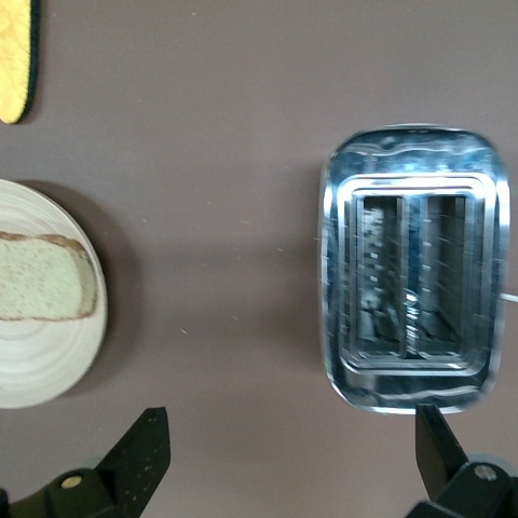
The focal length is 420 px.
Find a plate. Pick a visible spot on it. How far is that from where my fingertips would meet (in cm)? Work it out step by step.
Where the fingertips would meet: pixel (292, 412), depth ≈ 16.4 cm
Plate: pixel (26, 360), depth ≈ 56.3 cm
Forward = object depth − fingertip depth = 56.3 − 16.4 = 39.9 cm
Right of the fingertips ≈ -38.8 cm
Down from the fingertips ≈ 7.7 cm
Distance = √(forward² + right² + down²) = √(39.9² + (-38.8)² + 7.7²) = 56.2 cm
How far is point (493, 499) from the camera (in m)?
0.09
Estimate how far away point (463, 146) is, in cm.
33.4
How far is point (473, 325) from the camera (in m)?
0.37
